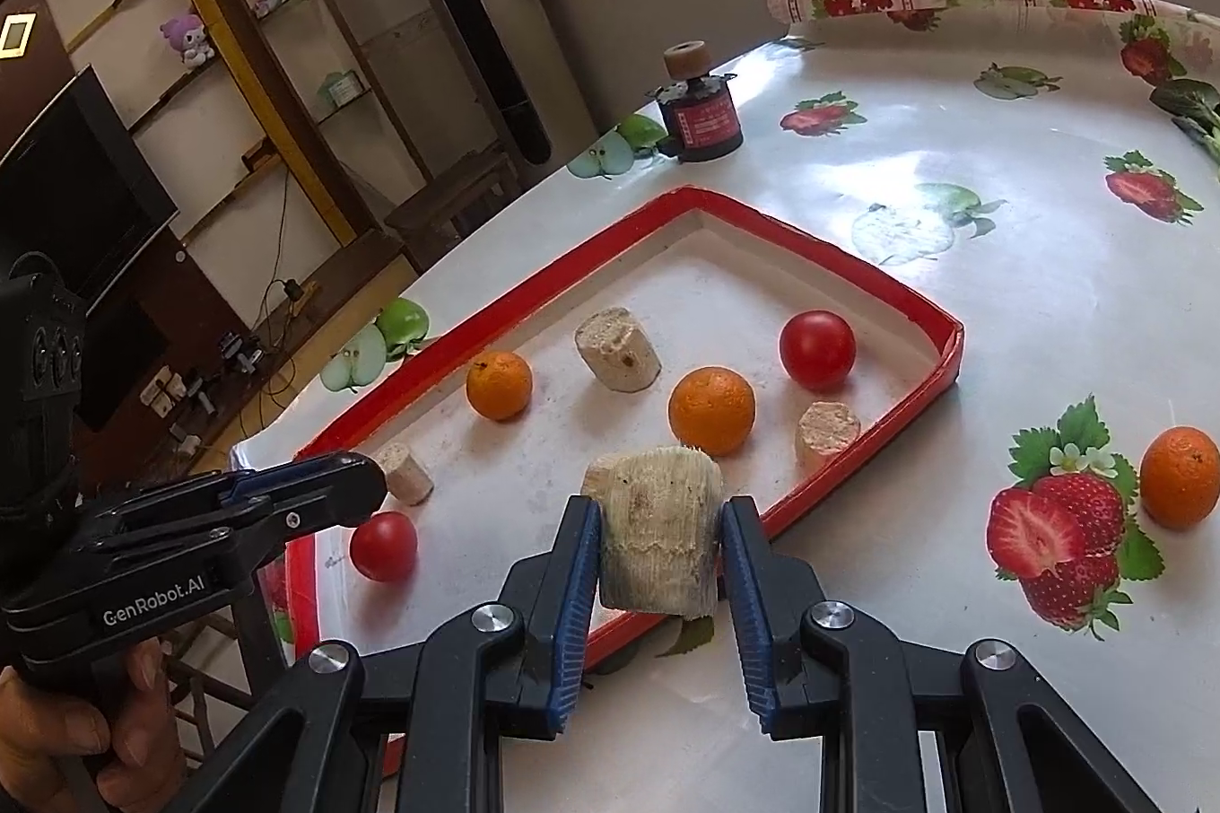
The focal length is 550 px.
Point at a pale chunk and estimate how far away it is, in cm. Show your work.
Location: (614, 345)
Edges: (594, 314), (640, 389)
Size in pixels = √((640 - 594)² + (389 - 314)²) = 88 px
Physical size ≈ 4.2 cm
Depth = focal length × physical size / size in pixels = 550 × 4.2 / 88 = 26.2 cm
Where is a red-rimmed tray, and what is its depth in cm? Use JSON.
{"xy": [689, 236], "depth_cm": 34.1}
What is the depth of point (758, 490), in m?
0.204
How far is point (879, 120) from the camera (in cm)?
37.9
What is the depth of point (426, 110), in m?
1.842
